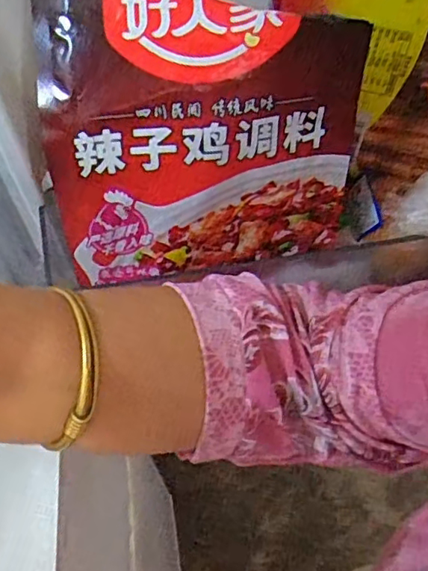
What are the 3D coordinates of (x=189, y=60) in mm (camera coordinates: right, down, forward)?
(-11, -104, 260)

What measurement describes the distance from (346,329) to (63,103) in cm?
17.1

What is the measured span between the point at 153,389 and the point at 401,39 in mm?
224

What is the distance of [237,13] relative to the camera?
255mm

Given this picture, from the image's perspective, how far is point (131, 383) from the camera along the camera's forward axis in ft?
0.733

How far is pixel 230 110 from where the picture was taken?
27.5 cm

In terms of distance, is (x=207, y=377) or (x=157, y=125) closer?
(x=207, y=377)

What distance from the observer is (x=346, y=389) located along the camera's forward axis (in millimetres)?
263

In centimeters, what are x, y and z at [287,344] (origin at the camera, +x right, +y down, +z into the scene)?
(3.4, 2.7, 26.4)

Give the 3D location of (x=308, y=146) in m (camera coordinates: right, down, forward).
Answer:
(0.050, -0.074, 0.303)

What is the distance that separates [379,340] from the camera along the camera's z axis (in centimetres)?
25.6

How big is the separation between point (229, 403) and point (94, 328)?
75mm

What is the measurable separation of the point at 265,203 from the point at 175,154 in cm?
6.3

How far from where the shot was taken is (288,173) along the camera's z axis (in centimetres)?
31.1

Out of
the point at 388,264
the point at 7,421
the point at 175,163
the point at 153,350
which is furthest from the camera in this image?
the point at 388,264

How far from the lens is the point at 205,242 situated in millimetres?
327

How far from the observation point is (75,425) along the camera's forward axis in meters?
0.212

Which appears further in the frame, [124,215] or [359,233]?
[359,233]

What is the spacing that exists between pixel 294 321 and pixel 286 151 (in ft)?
0.303

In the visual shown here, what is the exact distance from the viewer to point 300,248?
0.355 metres

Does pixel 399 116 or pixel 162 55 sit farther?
pixel 399 116

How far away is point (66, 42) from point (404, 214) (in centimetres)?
20.5

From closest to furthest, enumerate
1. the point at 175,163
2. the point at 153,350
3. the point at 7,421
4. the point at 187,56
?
the point at 7,421 < the point at 153,350 < the point at 187,56 < the point at 175,163
